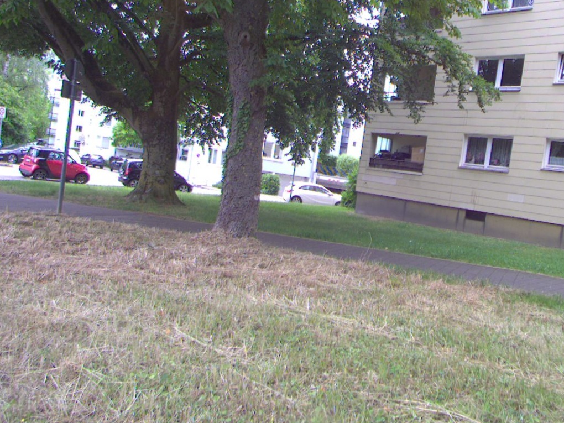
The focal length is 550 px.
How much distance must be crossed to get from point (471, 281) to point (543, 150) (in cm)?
995

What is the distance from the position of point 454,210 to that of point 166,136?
993 centimetres

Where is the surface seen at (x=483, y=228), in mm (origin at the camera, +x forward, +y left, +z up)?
(17809, -6852, -565)

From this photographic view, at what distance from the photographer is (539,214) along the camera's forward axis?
1624 cm

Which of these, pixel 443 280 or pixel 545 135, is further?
pixel 545 135

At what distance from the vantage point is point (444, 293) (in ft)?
20.5

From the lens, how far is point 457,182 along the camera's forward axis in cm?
1867

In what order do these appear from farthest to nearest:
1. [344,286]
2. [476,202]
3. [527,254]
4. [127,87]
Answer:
[127,87], [476,202], [527,254], [344,286]

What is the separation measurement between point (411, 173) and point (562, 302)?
45.1ft

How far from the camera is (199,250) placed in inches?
288

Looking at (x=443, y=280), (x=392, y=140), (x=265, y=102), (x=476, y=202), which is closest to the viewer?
(x=443, y=280)

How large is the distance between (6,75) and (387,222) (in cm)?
4195

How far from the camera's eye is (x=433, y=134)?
64.4ft

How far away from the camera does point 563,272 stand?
32.9 ft

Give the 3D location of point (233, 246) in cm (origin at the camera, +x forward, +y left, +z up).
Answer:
(771, 65, -46)

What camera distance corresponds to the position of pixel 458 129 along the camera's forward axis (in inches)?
740

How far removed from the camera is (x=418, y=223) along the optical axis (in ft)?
65.5

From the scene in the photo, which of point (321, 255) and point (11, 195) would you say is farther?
point (11, 195)

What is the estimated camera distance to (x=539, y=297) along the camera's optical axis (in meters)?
6.87

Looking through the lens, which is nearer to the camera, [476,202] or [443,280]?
[443,280]

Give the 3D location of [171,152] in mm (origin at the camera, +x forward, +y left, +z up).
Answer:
(16324, 3092, 1644)

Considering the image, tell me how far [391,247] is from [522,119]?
8449 mm

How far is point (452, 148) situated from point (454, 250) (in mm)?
7978
